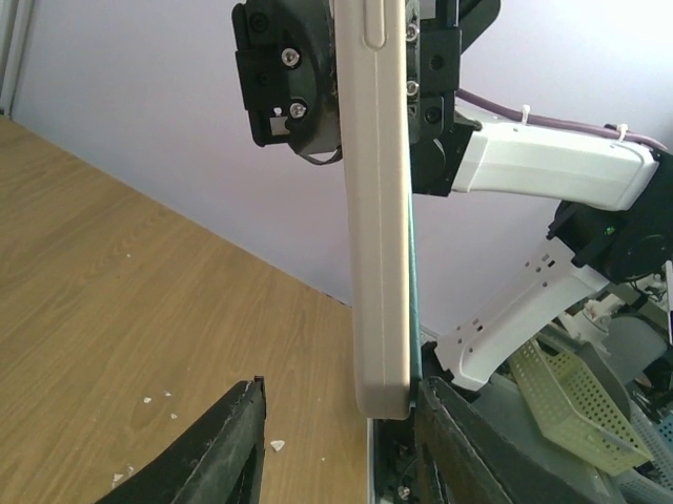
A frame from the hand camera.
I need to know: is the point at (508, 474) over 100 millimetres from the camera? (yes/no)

No

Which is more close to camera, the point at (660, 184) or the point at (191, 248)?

The point at (660, 184)

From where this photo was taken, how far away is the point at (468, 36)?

267 millimetres

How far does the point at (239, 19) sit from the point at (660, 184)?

355 millimetres

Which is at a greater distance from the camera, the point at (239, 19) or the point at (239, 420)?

The point at (239, 19)

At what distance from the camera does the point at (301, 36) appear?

140 millimetres

